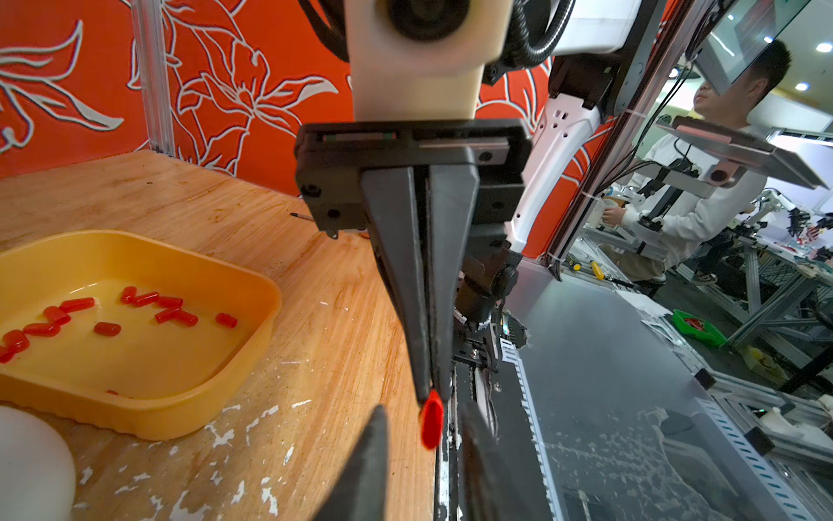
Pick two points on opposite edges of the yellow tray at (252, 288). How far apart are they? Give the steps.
Physical size ≈ 19.2 cm
Edge pixels: (101, 427), (151, 239)
Apparent size = √((151 - 101)² + (427 - 239)²) = 195 px
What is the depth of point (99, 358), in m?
0.28
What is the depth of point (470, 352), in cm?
42.6
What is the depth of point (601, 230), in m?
1.25
